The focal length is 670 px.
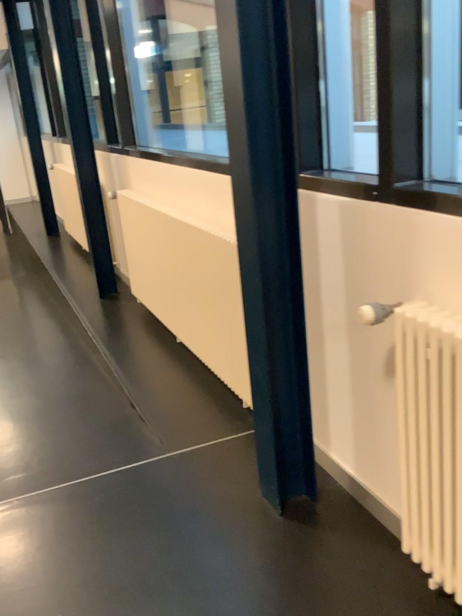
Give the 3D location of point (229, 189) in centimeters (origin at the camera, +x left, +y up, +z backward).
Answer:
(0, 40, -228)

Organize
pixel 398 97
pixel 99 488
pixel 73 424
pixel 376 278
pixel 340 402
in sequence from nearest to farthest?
pixel 398 97 < pixel 376 278 < pixel 340 402 < pixel 99 488 < pixel 73 424

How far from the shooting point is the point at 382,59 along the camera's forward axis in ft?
5.96

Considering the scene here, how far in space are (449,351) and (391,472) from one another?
27.2 inches

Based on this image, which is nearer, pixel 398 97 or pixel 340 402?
pixel 398 97

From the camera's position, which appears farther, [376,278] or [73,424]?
[73,424]

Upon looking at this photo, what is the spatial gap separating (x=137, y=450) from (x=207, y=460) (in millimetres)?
344

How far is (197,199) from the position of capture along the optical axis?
3257mm

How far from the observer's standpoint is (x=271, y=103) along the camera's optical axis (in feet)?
6.56

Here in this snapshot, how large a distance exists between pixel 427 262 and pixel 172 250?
2043mm

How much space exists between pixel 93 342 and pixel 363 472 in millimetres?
2543

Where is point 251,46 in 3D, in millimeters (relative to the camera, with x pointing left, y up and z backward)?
(-59, 749, -1959)

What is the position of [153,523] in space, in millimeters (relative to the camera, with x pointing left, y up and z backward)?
(274, -763, -2347)

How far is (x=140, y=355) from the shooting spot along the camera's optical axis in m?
3.97

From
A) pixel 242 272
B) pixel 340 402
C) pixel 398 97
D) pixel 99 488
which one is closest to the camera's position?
pixel 398 97

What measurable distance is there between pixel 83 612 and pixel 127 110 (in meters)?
3.63

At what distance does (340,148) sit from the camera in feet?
7.51

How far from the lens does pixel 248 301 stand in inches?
84.5

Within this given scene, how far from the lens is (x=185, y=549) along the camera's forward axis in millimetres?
2193

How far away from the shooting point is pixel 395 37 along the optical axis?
5.92 ft

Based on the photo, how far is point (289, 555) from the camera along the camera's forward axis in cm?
212

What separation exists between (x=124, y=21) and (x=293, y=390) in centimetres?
346
